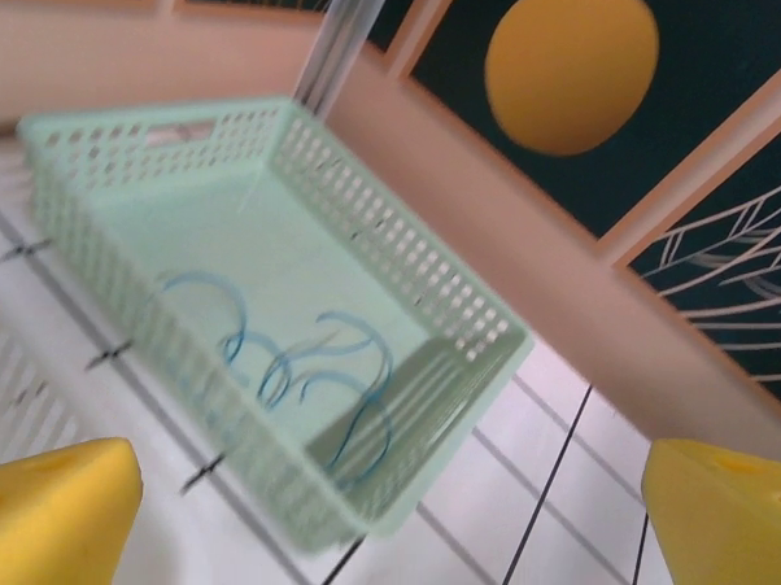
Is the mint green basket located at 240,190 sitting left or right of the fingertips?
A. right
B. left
B
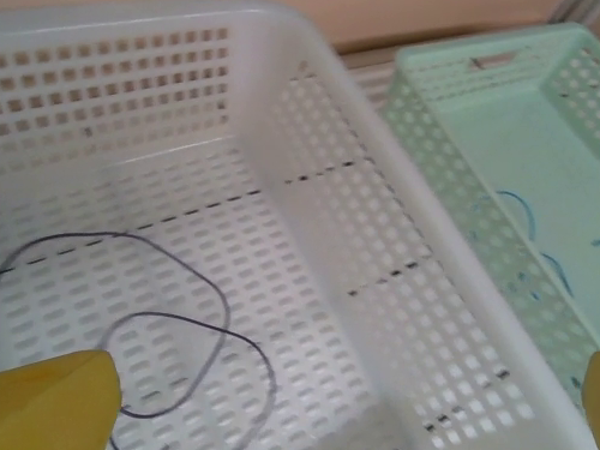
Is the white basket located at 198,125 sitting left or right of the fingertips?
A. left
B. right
A
